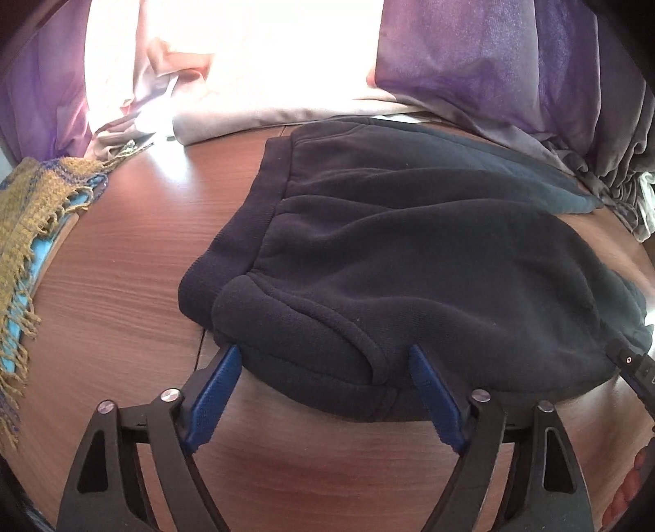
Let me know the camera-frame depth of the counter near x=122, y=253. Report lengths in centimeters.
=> Around 17.7 cm.
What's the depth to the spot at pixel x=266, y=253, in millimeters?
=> Somewhere near 138 mm.
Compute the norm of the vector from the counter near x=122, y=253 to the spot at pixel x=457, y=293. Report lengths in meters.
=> 0.268 m
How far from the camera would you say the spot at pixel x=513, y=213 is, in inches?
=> I'd say 5.7 in.
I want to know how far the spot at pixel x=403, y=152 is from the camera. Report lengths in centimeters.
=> 20.5 cm from the camera.
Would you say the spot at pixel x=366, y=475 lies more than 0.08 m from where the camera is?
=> yes
